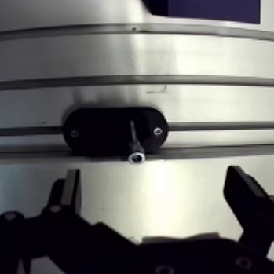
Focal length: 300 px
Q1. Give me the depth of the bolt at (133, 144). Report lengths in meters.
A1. around 0.268 m

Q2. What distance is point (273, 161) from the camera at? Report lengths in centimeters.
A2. around 32.9 cm

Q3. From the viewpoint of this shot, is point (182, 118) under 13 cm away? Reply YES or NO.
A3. NO

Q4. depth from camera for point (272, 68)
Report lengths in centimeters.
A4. around 29.5 cm

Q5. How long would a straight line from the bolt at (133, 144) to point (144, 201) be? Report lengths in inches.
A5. around 3.7 in

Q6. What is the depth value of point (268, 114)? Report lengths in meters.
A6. around 0.317 m

